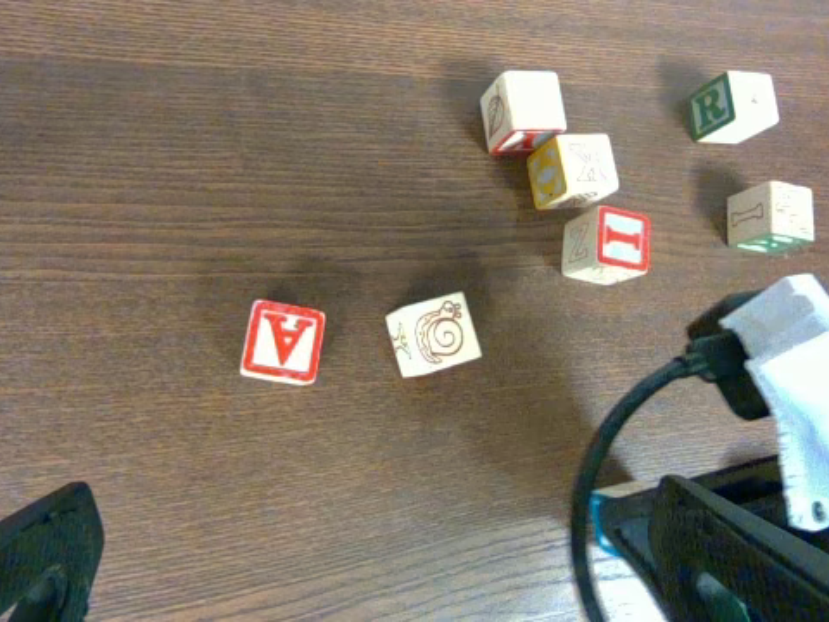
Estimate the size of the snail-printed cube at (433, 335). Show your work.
True span ~ 3.8 cm
Edge pixels: (392, 347), (472, 324)
Span in the image = sqrt((472 - 392)**2 + (347 - 324)**2) = 83 px
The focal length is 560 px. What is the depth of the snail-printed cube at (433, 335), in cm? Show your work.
Distance from the camera = focal length * true span / span in the image = 560 * 3.8 / 83 = 25.6 cm
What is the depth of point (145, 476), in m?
0.235
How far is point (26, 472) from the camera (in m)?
0.224
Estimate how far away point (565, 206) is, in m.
0.301
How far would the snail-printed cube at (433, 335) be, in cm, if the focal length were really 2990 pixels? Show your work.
Distance from the camera = focal length * true span / span in the image = 2990 * 3.8 / 83 = 136.9 cm
